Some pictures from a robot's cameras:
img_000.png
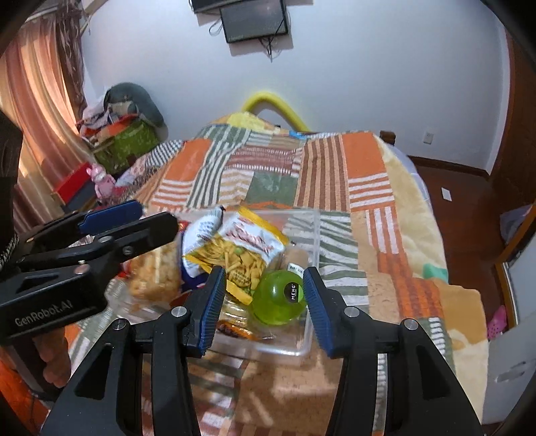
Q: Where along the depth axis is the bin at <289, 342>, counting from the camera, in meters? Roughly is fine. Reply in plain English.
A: 0.18 m.
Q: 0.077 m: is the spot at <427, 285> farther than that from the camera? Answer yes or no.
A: Yes
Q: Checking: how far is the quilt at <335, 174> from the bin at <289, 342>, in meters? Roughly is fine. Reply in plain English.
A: Close to 0.41 m.
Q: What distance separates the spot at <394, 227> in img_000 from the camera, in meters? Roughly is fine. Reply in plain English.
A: The depth is 0.34 m.
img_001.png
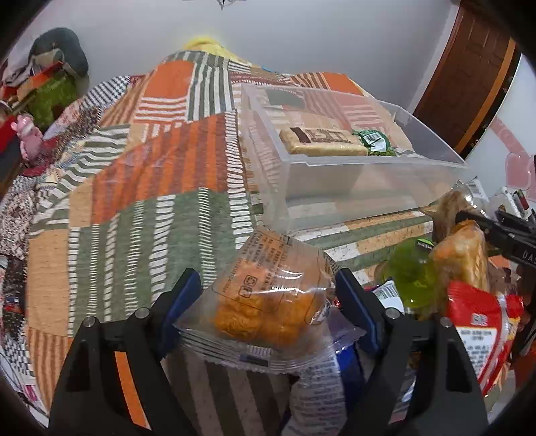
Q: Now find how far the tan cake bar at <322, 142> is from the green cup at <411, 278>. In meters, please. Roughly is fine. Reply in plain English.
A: About 0.12 m apart.
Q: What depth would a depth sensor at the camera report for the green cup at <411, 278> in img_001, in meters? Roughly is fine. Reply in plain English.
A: The depth is 0.12 m.
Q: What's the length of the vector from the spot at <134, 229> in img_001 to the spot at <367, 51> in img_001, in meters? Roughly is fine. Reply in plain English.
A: I'd say 1.91 m.
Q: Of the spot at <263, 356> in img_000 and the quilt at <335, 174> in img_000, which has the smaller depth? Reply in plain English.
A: The spot at <263, 356> in img_000 sits closer.
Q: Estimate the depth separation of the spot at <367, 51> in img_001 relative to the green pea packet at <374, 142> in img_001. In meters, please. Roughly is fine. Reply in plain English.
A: Depth difference is 0.88 m.
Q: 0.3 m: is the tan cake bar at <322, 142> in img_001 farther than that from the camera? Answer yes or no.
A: No
